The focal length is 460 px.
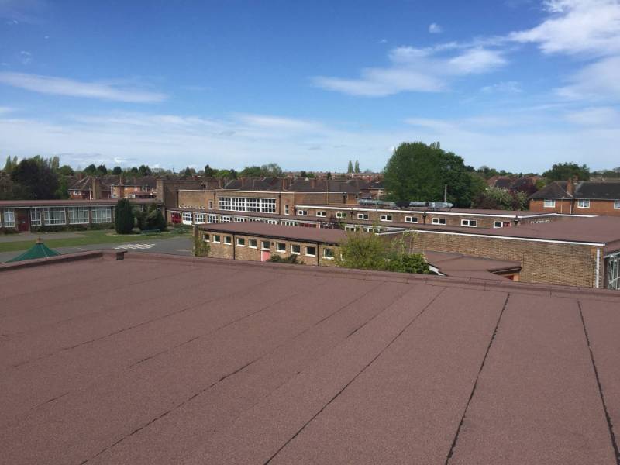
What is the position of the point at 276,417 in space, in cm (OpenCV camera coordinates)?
(-29, 160, 401)

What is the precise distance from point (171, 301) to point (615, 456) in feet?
22.3

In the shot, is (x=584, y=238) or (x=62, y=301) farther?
(x=584, y=238)

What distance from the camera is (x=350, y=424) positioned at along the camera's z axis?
12.8 ft

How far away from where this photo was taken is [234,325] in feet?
22.5

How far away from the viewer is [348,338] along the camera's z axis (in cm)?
631

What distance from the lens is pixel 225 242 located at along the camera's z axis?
35.6 meters

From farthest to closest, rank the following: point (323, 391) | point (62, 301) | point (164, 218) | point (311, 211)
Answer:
point (164, 218) → point (311, 211) → point (62, 301) → point (323, 391)

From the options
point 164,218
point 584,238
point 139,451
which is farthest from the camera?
point 164,218

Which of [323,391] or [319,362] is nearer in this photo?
[323,391]

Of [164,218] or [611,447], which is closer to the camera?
[611,447]

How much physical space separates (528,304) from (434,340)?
3060 millimetres

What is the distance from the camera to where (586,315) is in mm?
7668

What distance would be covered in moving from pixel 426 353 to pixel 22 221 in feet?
209

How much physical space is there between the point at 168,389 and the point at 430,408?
253 centimetres

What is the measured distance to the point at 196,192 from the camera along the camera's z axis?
7231cm

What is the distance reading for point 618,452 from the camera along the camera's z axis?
3562 mm

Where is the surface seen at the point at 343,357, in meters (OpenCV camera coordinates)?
(0.41, 1.51, 5.56)

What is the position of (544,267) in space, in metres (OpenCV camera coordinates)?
(12.39, 1.86, 24.44)

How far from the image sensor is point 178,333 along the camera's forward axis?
6422 mm

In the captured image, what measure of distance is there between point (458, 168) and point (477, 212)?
3159cm

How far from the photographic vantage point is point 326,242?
27.3 m

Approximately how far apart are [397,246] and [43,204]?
5044 centimetres
